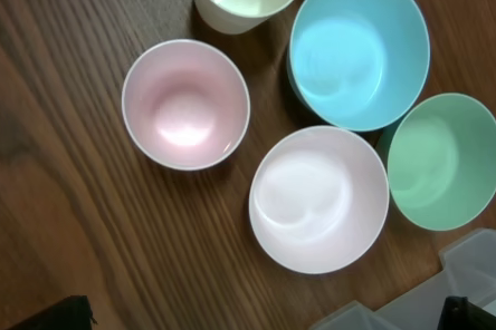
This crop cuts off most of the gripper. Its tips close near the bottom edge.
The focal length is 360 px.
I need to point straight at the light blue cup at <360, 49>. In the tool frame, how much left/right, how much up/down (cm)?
right: 8.3 and up: 4.0
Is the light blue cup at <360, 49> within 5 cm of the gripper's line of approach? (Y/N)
N.
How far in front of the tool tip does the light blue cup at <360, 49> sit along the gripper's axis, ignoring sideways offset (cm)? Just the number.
27.4
